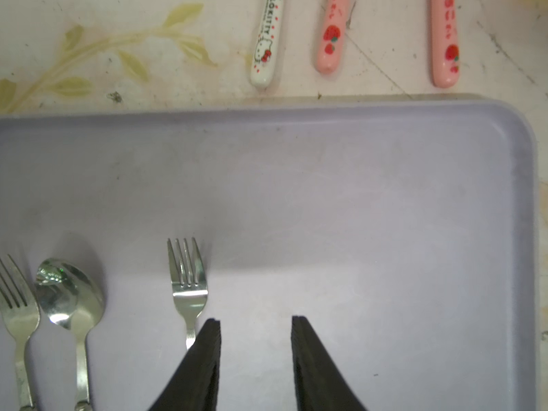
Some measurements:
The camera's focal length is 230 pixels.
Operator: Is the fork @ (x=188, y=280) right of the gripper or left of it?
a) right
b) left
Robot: b
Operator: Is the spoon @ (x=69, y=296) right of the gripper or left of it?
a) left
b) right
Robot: a
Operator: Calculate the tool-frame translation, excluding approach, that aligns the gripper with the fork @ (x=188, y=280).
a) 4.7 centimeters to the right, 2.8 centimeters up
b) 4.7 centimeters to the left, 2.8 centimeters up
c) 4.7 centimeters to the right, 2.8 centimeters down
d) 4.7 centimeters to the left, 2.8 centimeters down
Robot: d
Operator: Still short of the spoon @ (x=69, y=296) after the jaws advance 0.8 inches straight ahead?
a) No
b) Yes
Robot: b
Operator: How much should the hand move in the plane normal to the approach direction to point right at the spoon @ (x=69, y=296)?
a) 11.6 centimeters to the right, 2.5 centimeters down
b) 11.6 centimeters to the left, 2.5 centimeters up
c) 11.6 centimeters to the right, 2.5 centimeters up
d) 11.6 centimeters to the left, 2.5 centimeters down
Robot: d
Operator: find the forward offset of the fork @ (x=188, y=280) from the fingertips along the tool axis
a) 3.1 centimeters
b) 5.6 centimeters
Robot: b
